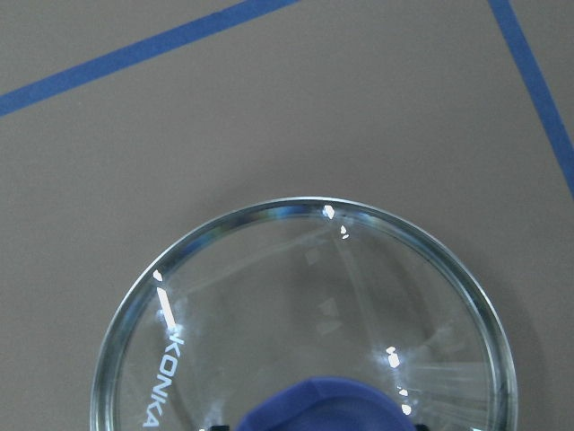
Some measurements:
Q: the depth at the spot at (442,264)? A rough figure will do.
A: Around 8 inches.
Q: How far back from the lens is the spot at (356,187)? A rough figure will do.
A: Around 8 inches.
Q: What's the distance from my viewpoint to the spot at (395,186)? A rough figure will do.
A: Around 8 inches.
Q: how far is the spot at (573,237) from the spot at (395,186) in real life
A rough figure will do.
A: Around 4 inches.
